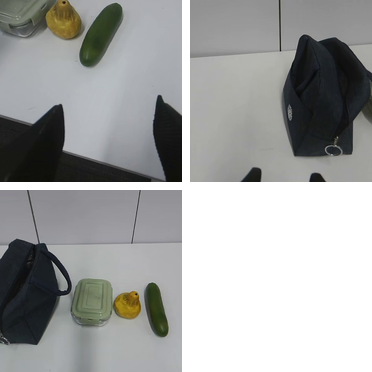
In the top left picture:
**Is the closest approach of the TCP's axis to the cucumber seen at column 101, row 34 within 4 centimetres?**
Yes.

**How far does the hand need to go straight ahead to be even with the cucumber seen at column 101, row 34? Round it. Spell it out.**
Thirty-one centimetres.

